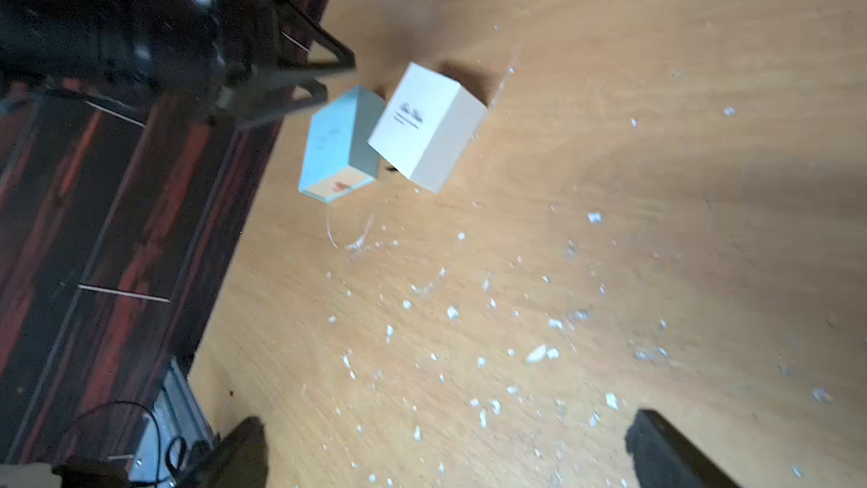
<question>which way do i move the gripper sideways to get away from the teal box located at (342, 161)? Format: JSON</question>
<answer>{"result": "right"}</answer>
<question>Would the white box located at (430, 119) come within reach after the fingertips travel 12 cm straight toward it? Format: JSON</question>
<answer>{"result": false}</answer>
